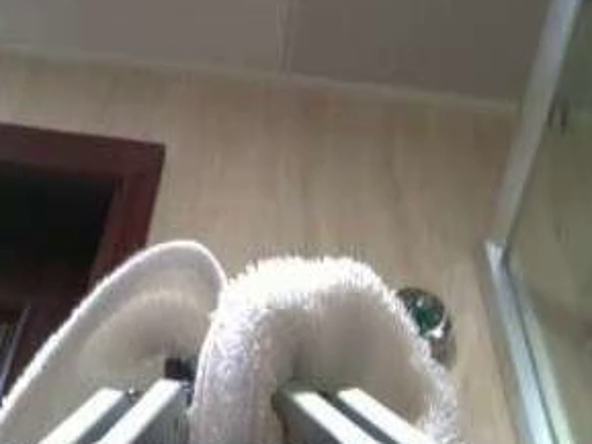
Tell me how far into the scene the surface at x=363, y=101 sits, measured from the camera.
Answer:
136.5 centimeters
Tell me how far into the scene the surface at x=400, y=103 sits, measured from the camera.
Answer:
137.4 centimeters
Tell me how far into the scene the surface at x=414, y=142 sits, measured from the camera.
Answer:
130.4 centimeters
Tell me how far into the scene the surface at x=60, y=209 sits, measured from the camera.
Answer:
112.9 centimeters
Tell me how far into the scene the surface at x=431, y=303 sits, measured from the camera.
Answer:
102.1 centimeters
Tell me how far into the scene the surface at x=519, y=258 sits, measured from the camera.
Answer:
106.0 centimeters
